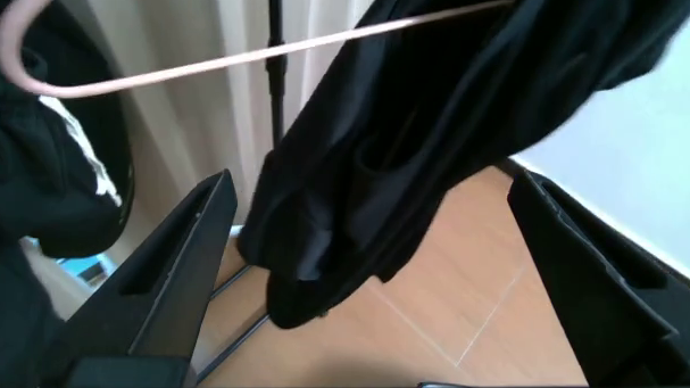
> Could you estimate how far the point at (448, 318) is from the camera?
Approximately 1.152 m.
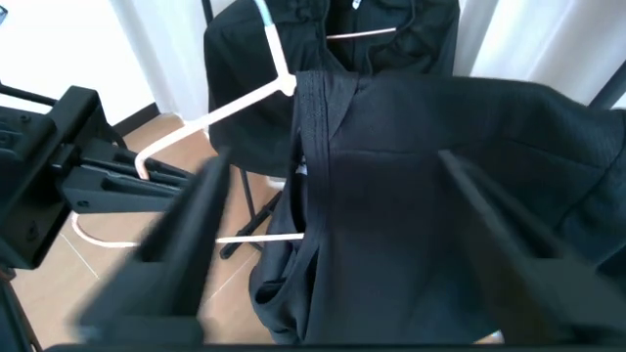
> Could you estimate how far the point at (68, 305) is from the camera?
Approximately 1.040 m.
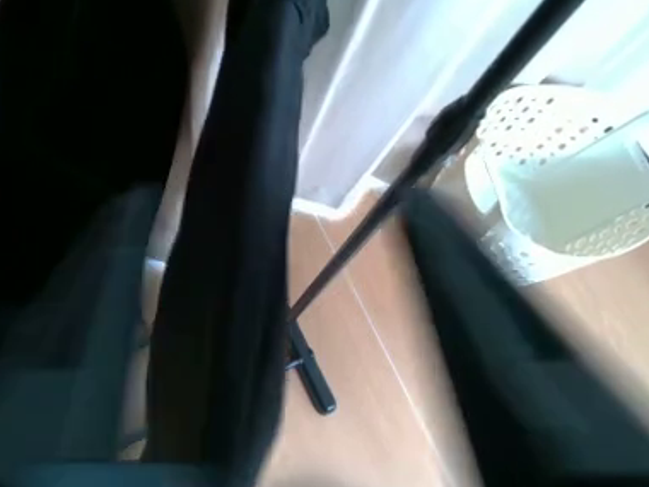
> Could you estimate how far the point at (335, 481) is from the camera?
Approximately 1.088 m.
